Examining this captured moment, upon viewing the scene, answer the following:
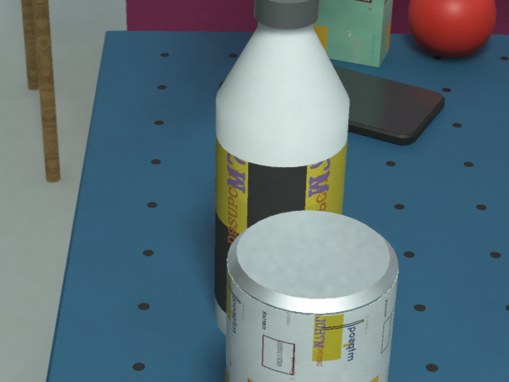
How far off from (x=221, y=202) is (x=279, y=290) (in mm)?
118

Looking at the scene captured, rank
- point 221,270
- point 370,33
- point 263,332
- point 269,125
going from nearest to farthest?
1. point 263,332
2. point 269,125
3. point 221,270
4. point 370,33

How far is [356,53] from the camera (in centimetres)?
95.5

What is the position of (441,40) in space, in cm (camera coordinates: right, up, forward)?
(13.3, 10.7, 94.3)

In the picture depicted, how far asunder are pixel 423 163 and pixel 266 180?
0.241 m

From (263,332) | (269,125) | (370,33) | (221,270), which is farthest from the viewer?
(370,33)

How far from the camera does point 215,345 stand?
2.257ft

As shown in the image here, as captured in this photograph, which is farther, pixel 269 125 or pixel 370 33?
pixel 370 33

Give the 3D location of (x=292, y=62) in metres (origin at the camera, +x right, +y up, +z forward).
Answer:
(0.017, 0.059, 0.610)

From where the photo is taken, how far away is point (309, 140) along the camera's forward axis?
0.618 metres

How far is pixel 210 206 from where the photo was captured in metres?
0.798

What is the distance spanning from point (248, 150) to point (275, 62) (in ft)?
0.145

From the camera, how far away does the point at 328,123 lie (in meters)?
0.620

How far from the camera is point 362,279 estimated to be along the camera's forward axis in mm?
554

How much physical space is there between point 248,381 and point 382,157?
30.7 cm

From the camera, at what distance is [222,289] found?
2.238ft

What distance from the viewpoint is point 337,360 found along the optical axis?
1.825 feet

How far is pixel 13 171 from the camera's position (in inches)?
101.53

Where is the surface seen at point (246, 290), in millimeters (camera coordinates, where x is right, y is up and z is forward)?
(-3, -41, 552)

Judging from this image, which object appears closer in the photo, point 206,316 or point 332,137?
point 332,137

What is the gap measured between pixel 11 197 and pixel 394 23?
1.292 m

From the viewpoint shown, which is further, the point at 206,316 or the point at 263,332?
the point at 206,316

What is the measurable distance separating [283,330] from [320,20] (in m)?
0.442
